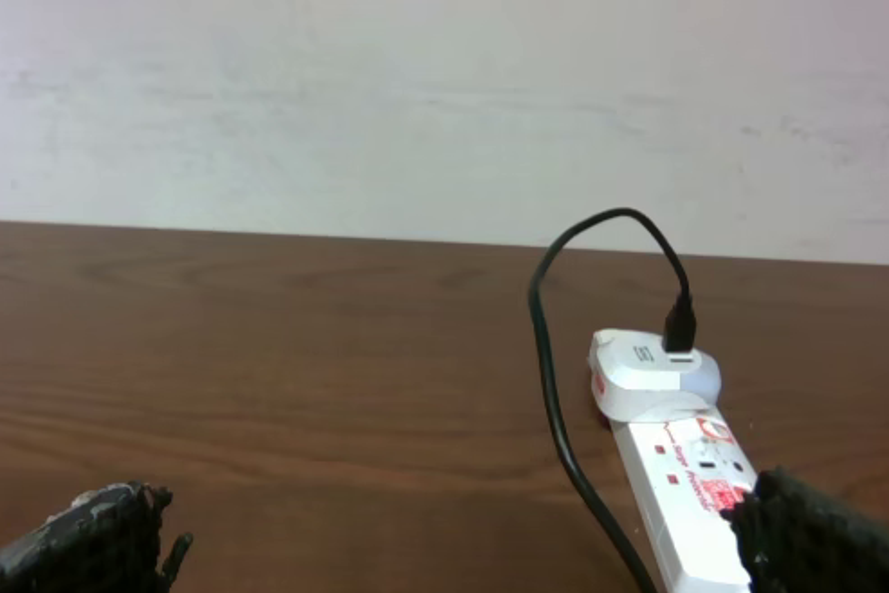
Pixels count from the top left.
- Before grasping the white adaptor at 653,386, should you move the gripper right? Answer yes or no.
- Yes.
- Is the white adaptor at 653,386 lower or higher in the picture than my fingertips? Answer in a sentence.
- In the picture, the white adaptor at 653,386 appears higher than the fingertips.
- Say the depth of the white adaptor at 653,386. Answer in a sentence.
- The white adaptor at 653,386 sits about 13.0 inches away.
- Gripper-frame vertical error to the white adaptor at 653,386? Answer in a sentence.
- Shift 3.9 inches down.
